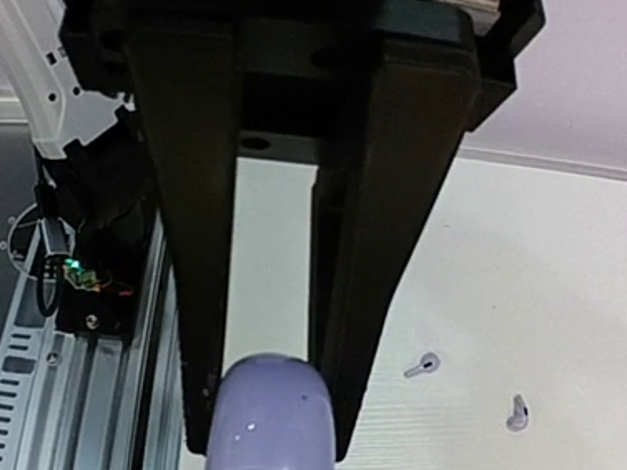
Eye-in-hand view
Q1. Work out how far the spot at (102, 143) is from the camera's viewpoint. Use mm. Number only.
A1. 388

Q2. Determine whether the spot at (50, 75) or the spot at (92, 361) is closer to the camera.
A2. spot at (50, 75)

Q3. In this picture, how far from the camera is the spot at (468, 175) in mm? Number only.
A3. 625

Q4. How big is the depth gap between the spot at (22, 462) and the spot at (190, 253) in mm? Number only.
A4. 281

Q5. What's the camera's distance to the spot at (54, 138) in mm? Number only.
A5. 367

